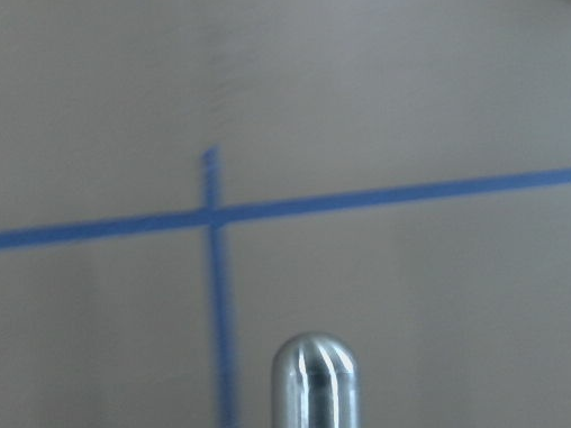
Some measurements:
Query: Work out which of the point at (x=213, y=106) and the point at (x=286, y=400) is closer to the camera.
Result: point at (x=286, y=400)
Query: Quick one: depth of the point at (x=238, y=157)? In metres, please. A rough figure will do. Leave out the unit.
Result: 0.30
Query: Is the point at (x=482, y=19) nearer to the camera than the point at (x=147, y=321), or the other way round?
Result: point at (x=147, y=321)
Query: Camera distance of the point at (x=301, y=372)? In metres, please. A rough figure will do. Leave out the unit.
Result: 0.13
